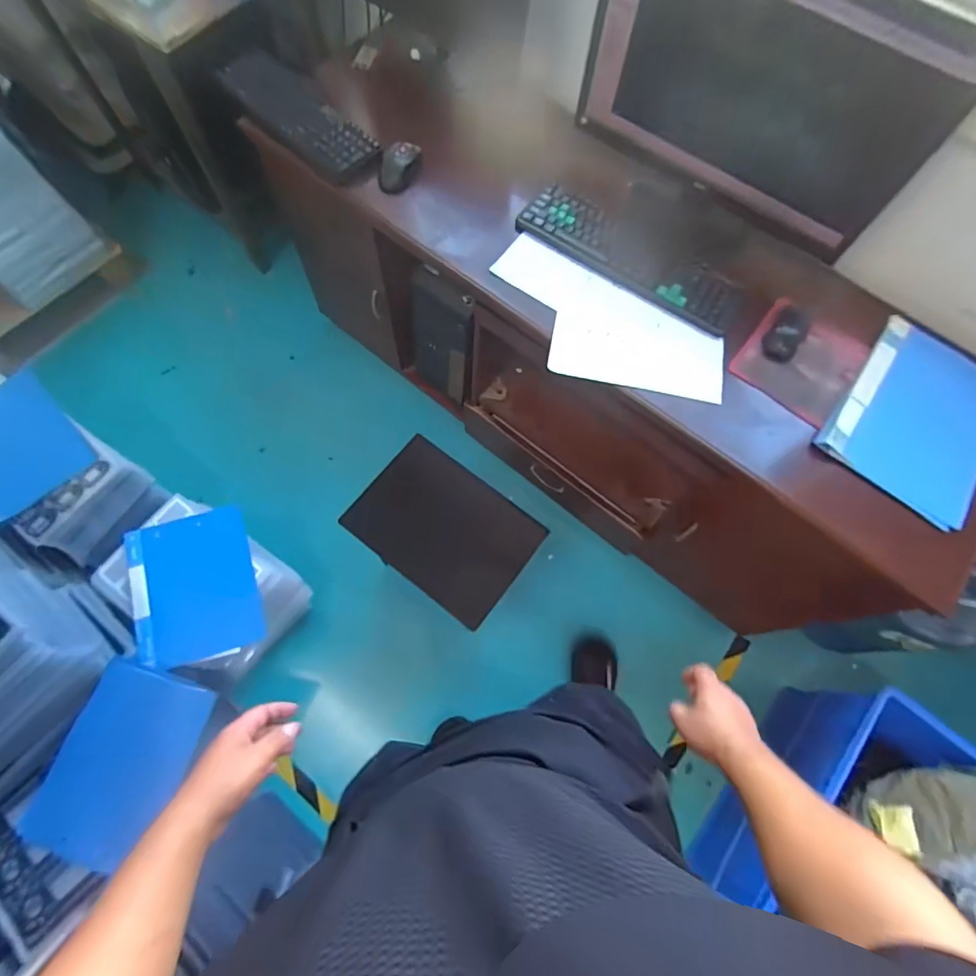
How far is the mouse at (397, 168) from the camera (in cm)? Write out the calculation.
Edges: (398, 141), (398, 194)
Actual size ≈ 10.1 cm
Size in the image = 194 − 141 = 53 px
Focal length ≈ 510 px
Depth = focal length × actual size ÷ size in the image = 510 × 10.1 ÷ 53 = 97.2 cm
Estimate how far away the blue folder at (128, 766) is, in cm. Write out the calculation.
Edges: (172, 674), (65, 861)
Actual size ≈ 39.4 cm
Size in the image = √((172 − 65)² + (861 − 674)²) = 215 px
Depth = focal length × actual size ÷ size in the image = 510 × 39.4 ÷ 215 = 93.5 cm
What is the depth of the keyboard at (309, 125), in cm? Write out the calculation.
Edges: (237, 57), (363, 178)
Actual size ≈ 33.7 cm
Size in the image = √((363 − 237)² + (178 − 57)²) = 175 px
Depth = focal length × actual size ÷ size in the image = 510 × 33.7 ÷ 175 = 98.2 cm
